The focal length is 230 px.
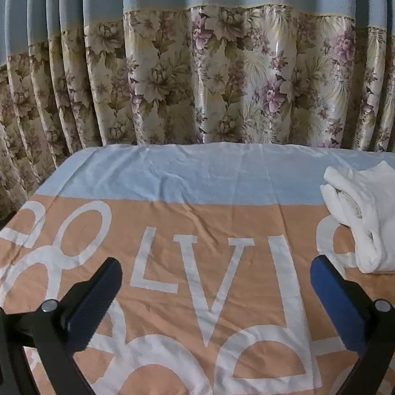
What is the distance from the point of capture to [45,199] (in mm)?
416

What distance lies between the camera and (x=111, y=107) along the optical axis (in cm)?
75.1

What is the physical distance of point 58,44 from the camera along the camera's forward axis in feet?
1.850

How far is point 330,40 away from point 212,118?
1.557ft

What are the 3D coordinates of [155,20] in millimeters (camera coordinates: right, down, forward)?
(-144, -540, 548)

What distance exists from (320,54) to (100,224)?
76.8 centimetres

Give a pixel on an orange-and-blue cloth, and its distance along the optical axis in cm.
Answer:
(214, 280), 26.4 cm

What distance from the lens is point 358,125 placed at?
62.9 cm

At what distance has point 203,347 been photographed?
0.196 metres

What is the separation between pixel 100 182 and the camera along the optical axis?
1.501 ft

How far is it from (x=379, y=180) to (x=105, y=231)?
0.503 metres

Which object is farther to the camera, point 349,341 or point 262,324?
point 262,324

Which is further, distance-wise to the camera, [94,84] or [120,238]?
[94,84]

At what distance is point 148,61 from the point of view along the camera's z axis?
60.3 cm

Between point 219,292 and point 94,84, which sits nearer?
point 219,292

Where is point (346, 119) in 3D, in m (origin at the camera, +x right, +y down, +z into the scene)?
(0.510, -0.268, 0.637)

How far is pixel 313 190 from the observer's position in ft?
1.291

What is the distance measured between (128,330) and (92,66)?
0.758 metres
